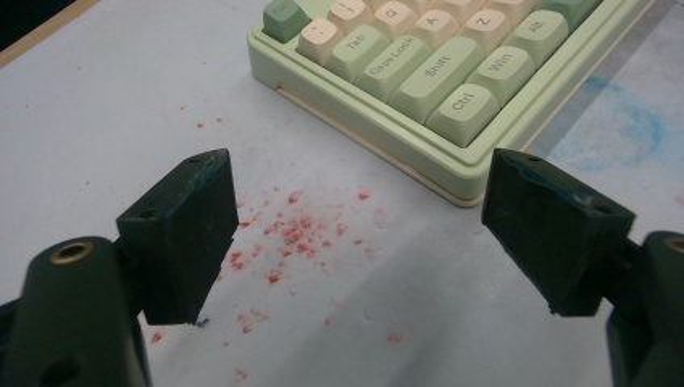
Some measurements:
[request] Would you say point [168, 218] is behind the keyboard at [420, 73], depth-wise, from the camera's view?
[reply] No.
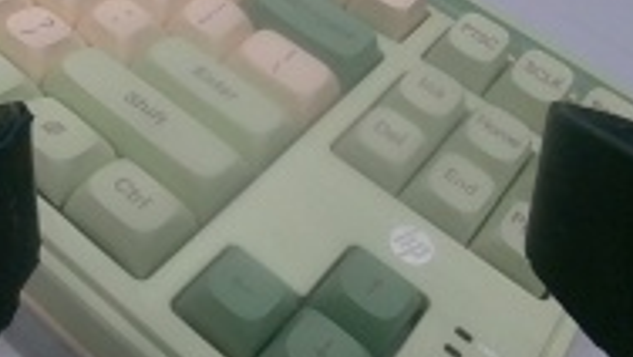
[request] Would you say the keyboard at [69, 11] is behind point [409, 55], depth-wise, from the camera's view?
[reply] No.
